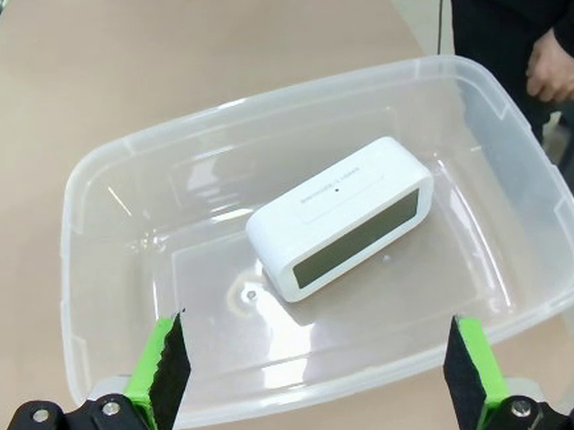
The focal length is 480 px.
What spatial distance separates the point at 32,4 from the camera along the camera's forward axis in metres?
0.684

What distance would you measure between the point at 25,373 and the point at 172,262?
6.68 inches

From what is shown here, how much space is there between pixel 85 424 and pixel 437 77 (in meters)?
0.334

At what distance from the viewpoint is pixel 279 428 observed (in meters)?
0.321

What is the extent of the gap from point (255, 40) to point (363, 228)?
0.306m

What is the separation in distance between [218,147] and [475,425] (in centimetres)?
29.7

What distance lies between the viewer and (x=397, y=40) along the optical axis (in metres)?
0.503

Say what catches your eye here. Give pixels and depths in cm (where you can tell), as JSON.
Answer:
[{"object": "bare clock", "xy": [341, 216], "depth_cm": 31.9}, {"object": "clear tub", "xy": [529, 183]}]

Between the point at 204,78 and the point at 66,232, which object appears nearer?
the point at 66,232

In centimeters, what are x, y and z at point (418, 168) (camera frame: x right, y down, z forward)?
(9.3, -3.2, 33.1)

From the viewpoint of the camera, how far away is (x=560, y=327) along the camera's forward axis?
0.325m

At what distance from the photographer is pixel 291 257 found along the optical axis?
312 millimetres

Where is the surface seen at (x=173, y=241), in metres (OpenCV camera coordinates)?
(-0.098, 0.023, 0.409)

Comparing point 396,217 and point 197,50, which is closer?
point 396,217

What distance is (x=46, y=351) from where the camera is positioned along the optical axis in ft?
1.224

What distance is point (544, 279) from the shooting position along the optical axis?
0.304m

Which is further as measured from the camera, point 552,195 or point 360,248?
point 360,248

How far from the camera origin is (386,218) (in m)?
0.338
